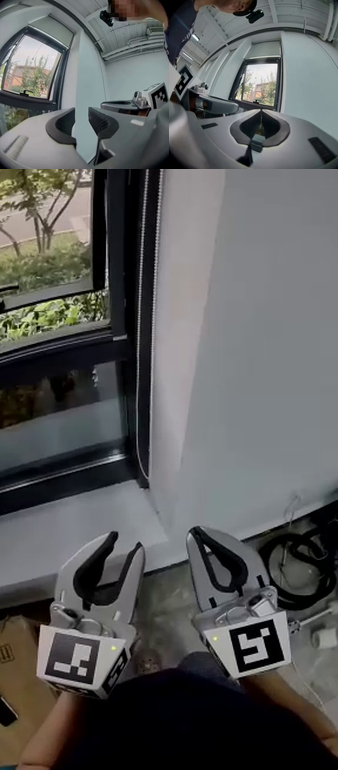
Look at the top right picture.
[INFO] the covering at pixel (264, 49) z-depth: 88.7 centimeters
[INFO] range to pixel (258, 49): 95.5 centimeters
[INFO] nearer to lens (pixel (227, 57) / pixel (269, 84)): pixel (269, 84)
[INFO] distance from camera to pixel (230, 84): 80.9 centimeters
[INFO] pixel (269, 84) ↔ the covering at pixel (264, 49) distance: 73.4 centimeters
[INFO] distance between pixel (249, 40) and pixel (258, 49): 45.6 centimeters
